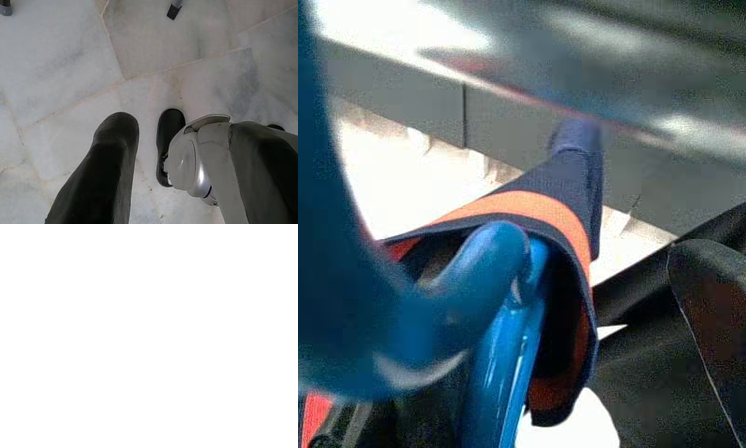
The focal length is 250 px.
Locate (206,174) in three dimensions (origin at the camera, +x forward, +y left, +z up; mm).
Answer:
(274, -65, -70)

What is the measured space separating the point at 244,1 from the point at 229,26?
0.247 feet

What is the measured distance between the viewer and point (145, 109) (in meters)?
0.634

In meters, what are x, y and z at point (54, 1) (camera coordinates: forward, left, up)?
(0.623, 0.229, 0.268)

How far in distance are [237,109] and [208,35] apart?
20.4cm

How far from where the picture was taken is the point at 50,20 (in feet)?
2.051

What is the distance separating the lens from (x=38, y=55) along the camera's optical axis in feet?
2.066

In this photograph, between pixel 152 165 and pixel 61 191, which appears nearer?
pixel 61 191

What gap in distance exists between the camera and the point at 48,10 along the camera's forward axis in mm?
624

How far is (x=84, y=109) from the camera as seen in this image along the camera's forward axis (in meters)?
0.634

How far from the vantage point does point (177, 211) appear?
641 mm

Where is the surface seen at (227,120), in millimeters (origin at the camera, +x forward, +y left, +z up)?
(300, -96, -11)

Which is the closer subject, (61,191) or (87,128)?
(61,191)

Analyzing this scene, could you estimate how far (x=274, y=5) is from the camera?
0.628 m

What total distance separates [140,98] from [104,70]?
0.112m

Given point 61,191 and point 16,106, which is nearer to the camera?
point 61,191

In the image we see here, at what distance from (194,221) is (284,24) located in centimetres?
57.0

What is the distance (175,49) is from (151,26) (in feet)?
0.271

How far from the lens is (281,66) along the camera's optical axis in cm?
63.4

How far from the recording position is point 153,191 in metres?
0.640

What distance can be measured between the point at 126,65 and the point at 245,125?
556mm
